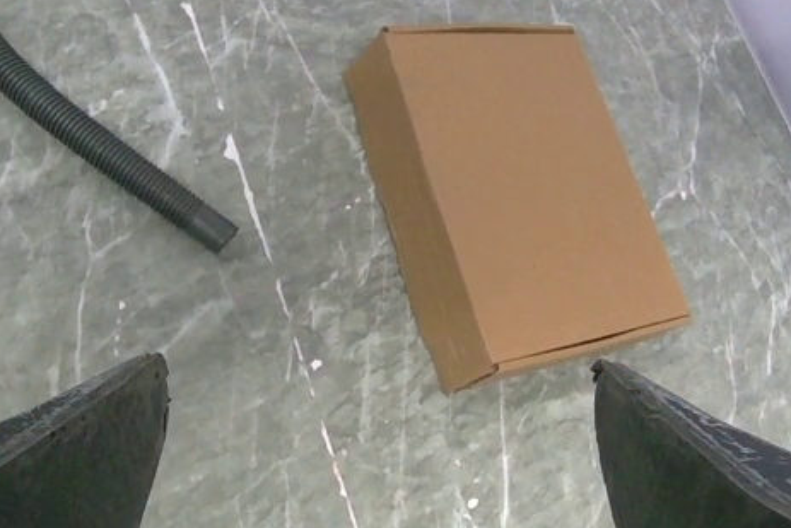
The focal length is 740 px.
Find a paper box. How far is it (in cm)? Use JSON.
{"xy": [513, 199], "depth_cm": 52.7}
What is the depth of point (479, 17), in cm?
66.5
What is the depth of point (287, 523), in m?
0.452
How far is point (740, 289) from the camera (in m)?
0.677
